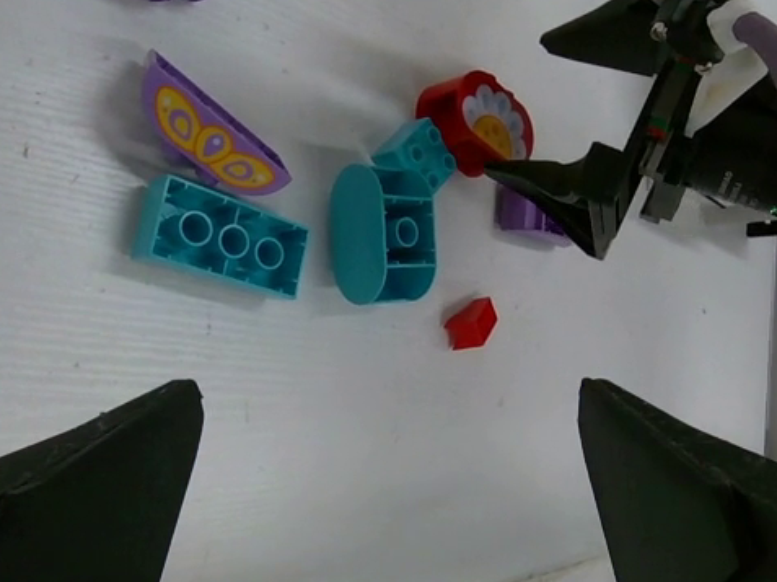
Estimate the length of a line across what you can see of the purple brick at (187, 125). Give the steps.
Real size ≈ 5.6 cm
Edge pixels: (142, 88), (268, 193)
Size in pixels = sqrt((268 - 142)^2 + (193 - 88)^2) = 164 px
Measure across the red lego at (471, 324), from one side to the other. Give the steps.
Real size ≈ 2.4 cm
Edge pixels: (466, 308), (479, 346)
Size in pixels = sqrt((479 - 466)^2 + (346 - 308)^2) = 40 px
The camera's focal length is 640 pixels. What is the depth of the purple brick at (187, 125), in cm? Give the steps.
Distance from the camera = focal length * real size / size in pixels = 640 * 5.6 / 164 = 21.9 cm
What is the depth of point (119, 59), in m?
0.238
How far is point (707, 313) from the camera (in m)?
0.587
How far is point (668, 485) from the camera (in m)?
0.099
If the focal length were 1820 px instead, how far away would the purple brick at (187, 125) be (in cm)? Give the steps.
Distance from the camera = focal length * real size / size in pixels = 1820 * 5.6 / 164 = 62.1 cm
